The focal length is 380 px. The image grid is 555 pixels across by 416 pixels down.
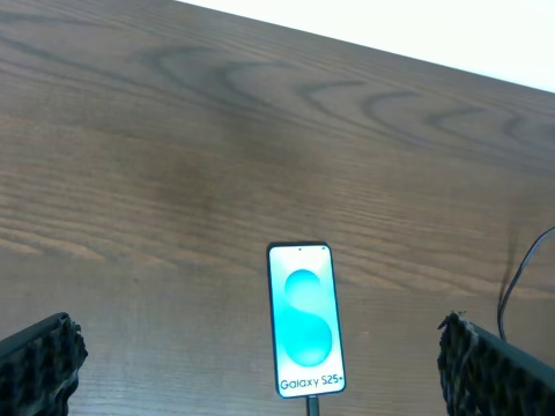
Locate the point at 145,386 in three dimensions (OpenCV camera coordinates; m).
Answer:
(-0.127, 0.172, 0.355)

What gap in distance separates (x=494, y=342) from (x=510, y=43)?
0.61 m

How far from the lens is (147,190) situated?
1.351ft

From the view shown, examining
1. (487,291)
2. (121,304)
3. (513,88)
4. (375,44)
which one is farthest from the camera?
(513,88)

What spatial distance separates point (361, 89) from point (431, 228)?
8.46 inches

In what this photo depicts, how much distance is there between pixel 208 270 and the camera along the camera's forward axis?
0.40 m

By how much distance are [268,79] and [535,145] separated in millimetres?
434

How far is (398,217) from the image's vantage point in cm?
48.7

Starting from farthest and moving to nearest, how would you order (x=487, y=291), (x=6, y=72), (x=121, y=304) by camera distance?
(x=487, y=291) > (x=6, y=72) > (x=121, y=304)

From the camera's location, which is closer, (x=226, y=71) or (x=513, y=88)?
(x=226, y=71)

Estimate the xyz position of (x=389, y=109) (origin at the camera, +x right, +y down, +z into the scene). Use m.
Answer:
(0.158, -0.141, 0.539)

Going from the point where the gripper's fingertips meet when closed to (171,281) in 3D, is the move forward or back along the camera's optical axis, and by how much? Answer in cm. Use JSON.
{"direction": "forward", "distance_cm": 29.5}

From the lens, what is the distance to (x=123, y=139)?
42.1 centimetres

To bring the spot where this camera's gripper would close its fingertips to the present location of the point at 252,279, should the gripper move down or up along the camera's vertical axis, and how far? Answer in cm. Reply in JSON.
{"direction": "down", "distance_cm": 4.4}

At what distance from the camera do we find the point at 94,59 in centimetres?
44.0

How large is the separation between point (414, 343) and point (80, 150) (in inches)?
17.26

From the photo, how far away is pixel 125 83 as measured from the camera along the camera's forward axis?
0.44 m

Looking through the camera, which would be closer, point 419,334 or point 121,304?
point 121,304

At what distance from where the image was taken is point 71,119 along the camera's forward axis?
1.352ft

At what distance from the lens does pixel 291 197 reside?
45.6 centimetres

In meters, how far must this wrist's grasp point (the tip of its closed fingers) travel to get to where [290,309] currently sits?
0.33

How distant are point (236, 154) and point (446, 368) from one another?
15.18 inches

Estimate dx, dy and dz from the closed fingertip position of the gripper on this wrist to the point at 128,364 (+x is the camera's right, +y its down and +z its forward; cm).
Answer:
(-14.0, 11.8, 26.2)

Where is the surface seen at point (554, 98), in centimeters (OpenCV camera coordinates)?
(46.7, -18.4, 64.2)

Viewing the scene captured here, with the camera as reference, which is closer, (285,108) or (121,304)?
(121,304)

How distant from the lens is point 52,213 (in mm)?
379

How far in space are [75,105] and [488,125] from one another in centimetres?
57.7
